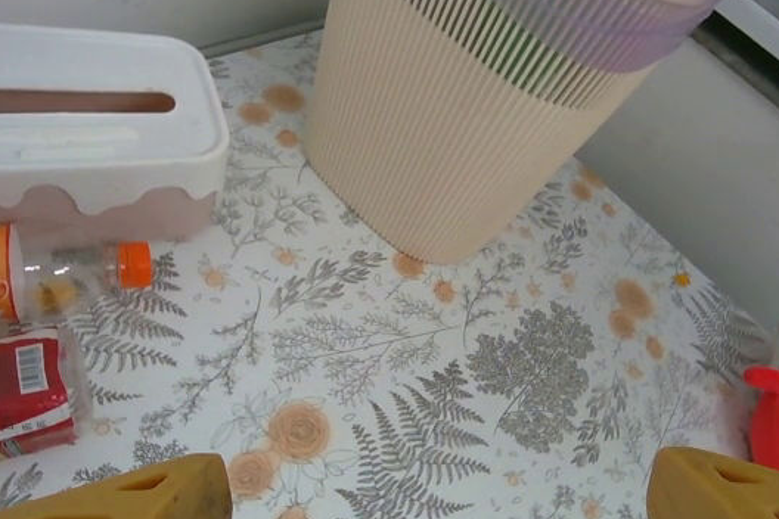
forward distance from the gripper tips along the tool axis to the orange cap: 0.260 m
range to the orange-capped bottle from gripper tips: 0.337 m
gap fingertips the tissue box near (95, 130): 0.353 m
